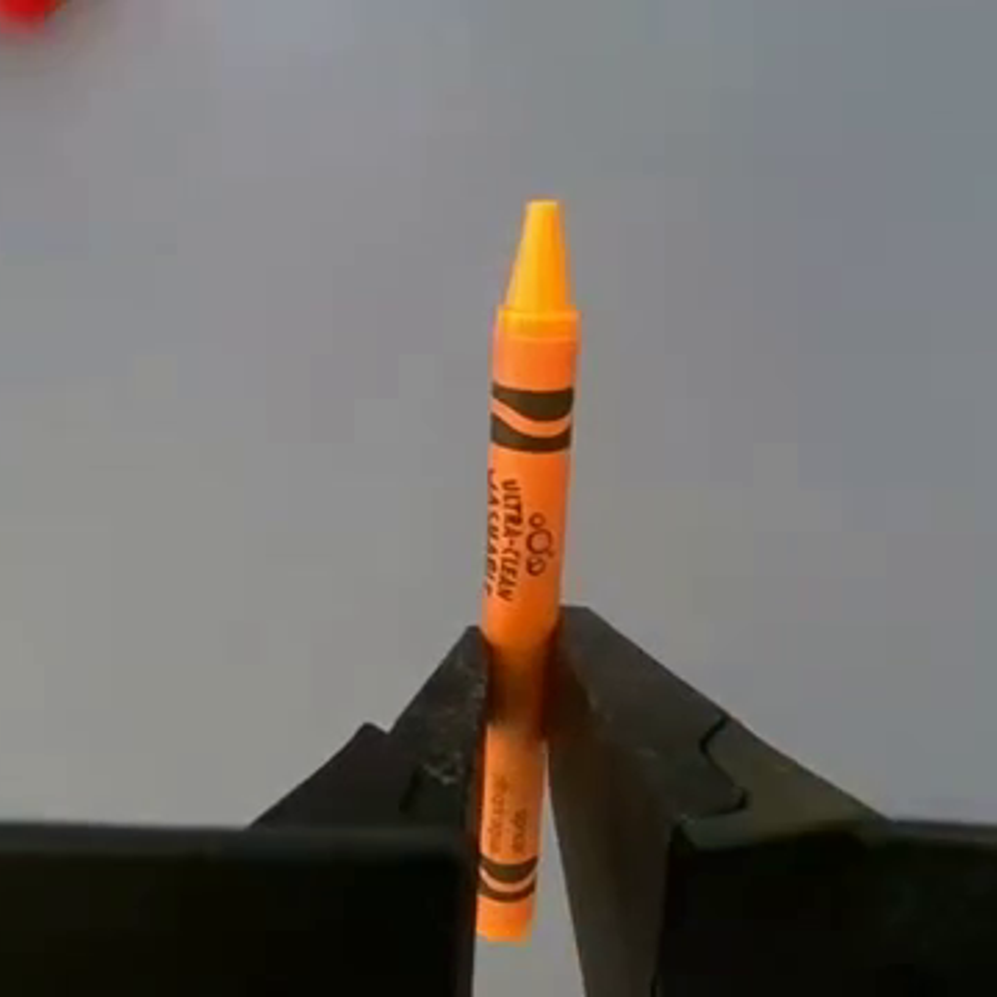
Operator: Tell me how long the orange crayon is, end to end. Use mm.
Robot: 87
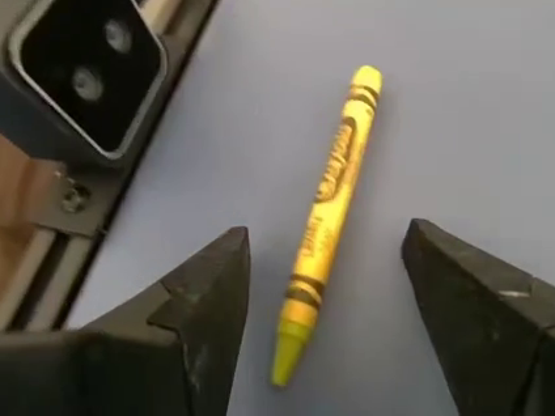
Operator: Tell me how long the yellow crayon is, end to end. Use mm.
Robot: 87
